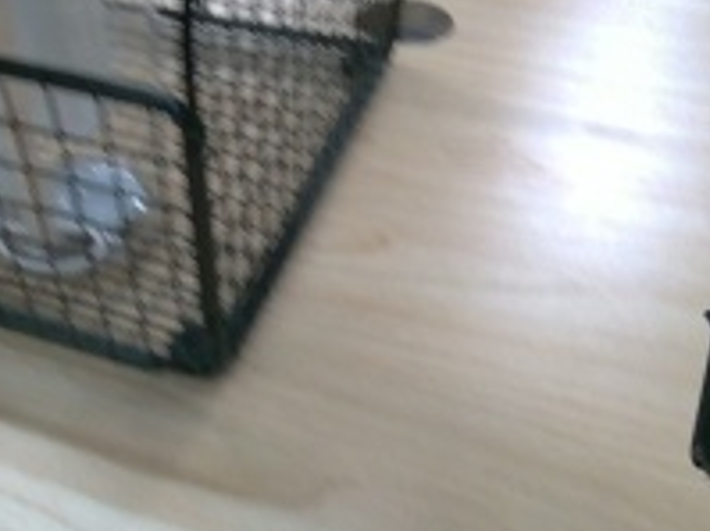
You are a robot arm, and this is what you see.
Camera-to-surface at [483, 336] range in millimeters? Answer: 252 mm
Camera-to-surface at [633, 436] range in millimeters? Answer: 229 mm
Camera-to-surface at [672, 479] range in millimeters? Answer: 220 mm
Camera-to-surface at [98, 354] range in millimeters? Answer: 236 mm
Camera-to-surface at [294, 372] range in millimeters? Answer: 237 mm
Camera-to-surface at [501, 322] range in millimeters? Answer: 257 mm
